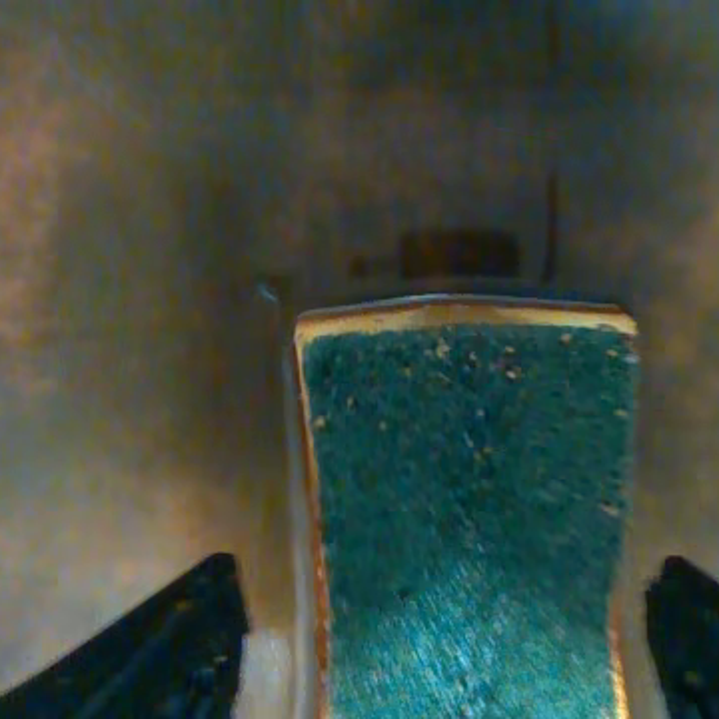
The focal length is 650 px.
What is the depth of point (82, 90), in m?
0.11
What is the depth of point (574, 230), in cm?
11.9
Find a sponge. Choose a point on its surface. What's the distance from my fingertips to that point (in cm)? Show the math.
Where the fingertips would meet: at (440, 590), depth ≈ 9.5 cm
Sponge: at (470, 412), depth ≈ 8.8 cm
Forward = object depth - fingertip depth = 8.8 - 9.5 = -0.7 cm
Right of the fingertips ≈ 0.4 cm
Down from the fingertips ≈ -2.7 cm
Distance = √(forward² + right² + down²) = √((-0.7)² + 0.4² + (-2.7)²) = 2.8 cm
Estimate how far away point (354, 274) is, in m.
0.12
